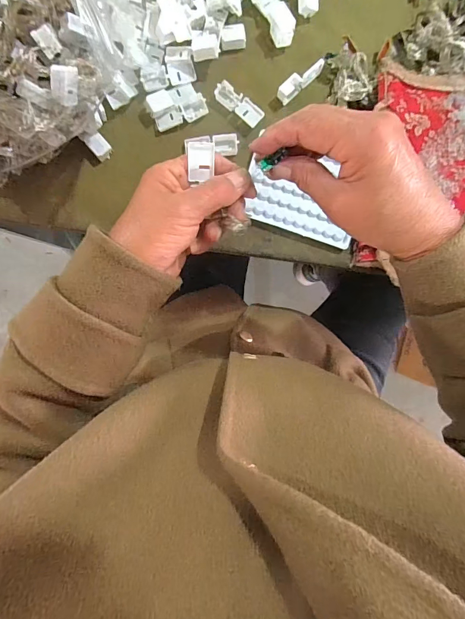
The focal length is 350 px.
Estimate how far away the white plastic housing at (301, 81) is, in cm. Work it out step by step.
Edge pixels: (277, 99), (324, 58)
Actual span ≈ 6.5 cm
Span in pixels = √((324 - 277)² + (99 - 58)²) = 62 px
Depth = focal length × actual span / span in pixels = 350 × 6.5 / 62 = 36.7 cm
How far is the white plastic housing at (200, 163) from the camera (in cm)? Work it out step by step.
Edge pixels: (199, 141), (199, 184)
Actual span ≈ 3.2 cm
Span in pixels = 184 - 141 = 43 px
Depth = focal length × actual span / span in pixels = 350 × 3.2 / 43 = 26.0 cm
